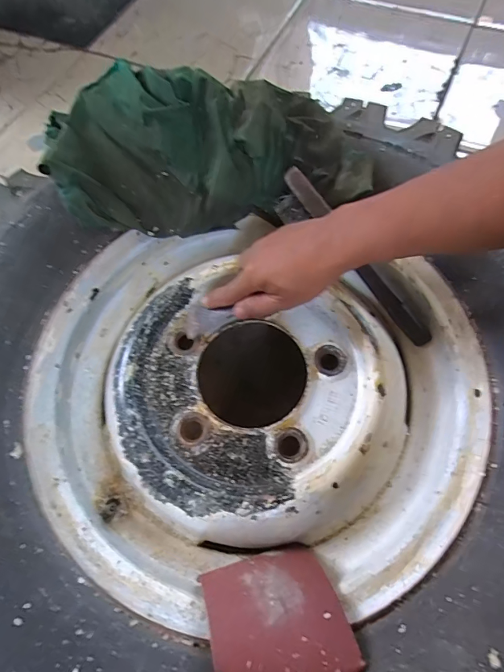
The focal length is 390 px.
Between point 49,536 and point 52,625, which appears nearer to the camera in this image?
point 52,625

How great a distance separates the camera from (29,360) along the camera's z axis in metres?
0.396

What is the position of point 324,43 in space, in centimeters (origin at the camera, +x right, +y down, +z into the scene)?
(15.8, -64.0, 85.1)

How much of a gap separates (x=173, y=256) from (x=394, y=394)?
30.4 centimetres

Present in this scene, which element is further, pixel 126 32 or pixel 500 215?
pixel 126 32

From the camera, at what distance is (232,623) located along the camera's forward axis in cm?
28.1

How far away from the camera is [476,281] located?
0.393m

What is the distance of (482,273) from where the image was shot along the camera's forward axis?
0.393 meters

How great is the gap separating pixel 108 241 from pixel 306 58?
2.321ft

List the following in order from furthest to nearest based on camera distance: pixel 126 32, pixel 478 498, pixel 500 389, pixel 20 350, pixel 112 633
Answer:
pixel 126 32, pixel 20 350, pixel 500 389, pixel 478 498, pixel 112 633

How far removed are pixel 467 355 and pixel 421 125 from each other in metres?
0.291

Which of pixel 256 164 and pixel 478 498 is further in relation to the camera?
pixel 256 164

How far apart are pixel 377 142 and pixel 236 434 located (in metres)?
0.365

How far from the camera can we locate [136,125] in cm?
42.6

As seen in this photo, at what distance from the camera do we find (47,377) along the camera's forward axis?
15.60 inches

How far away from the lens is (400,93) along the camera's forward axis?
0.784 meters

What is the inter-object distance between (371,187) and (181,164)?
0.209 m

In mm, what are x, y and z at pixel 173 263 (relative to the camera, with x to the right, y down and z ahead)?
(-99, -92, 491)

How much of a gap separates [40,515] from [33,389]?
0.119 metres

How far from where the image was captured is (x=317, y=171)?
1.427 ft

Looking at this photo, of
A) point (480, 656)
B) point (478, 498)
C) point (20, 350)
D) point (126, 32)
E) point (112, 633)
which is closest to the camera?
point (480, 656)

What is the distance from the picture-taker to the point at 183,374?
1.346 ft

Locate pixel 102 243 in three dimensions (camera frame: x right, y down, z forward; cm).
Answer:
(-17.3, -10.7, 44.9)
